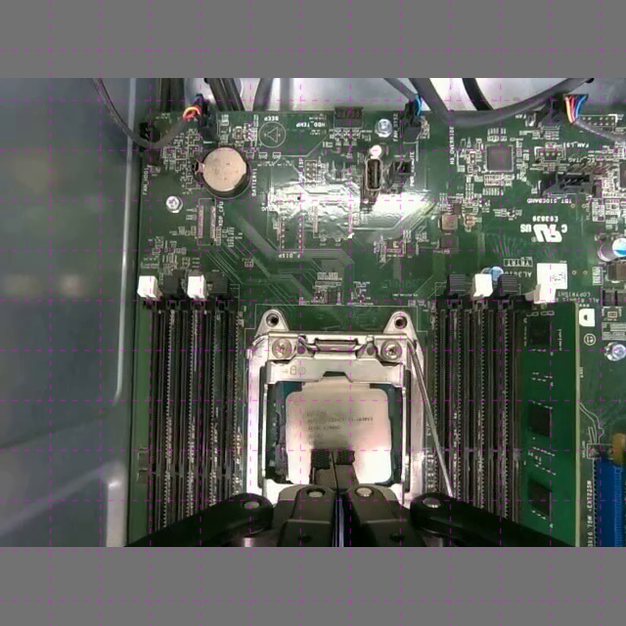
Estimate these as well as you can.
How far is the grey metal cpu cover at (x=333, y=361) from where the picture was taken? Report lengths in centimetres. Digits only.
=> 16.3
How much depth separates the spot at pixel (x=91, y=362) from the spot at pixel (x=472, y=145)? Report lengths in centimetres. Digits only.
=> 2.6
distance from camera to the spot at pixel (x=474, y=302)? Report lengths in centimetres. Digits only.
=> 16.0
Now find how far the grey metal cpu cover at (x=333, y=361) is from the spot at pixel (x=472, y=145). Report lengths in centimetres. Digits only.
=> 11.5
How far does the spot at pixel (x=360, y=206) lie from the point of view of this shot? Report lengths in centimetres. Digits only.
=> 17.3
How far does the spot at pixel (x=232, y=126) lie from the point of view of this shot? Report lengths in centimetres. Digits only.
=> 17.7
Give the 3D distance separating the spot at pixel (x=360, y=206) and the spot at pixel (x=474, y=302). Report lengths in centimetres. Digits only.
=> 6.4
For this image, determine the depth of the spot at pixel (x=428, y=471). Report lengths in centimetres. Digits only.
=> 16.5
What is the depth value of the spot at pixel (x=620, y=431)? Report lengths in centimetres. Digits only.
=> 16.4
